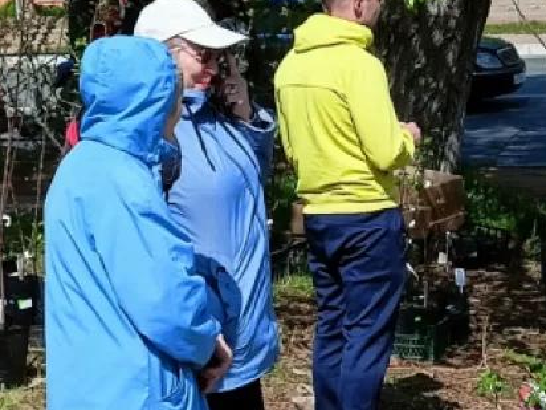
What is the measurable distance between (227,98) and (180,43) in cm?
27

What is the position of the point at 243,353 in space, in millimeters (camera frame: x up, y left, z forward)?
(-398, 79, 4391)

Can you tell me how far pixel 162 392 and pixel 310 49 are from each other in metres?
1.96

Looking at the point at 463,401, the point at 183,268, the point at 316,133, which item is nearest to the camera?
the point at 183,268

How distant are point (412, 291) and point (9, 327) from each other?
6.52 feet

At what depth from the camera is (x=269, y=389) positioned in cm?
689

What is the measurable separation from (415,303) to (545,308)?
38.6 inches

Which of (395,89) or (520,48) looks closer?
(395,89)

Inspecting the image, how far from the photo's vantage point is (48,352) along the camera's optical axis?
3768 mm

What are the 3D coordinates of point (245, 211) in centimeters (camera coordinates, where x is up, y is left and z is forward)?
(-2, 7, 440)

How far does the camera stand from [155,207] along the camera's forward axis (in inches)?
140

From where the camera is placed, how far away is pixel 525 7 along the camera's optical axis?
114ft

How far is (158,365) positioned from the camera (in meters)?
3.62

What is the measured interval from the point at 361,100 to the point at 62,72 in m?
7.73

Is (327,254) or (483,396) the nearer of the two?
(327,254)

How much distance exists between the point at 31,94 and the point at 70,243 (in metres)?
8.42

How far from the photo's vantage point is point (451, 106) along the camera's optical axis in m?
10.2

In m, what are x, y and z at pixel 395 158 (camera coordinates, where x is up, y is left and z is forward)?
(0.15, -0.39, 5.14)

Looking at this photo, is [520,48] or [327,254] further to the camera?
[520,48]

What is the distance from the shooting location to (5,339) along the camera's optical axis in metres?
6.95

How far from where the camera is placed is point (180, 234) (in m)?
3.65

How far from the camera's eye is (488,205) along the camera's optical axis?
10.4 metres

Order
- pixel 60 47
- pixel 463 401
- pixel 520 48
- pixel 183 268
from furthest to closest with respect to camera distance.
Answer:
pixel 520 48 → pixel 60 47 → pixel 463 401 → pixel 183 268
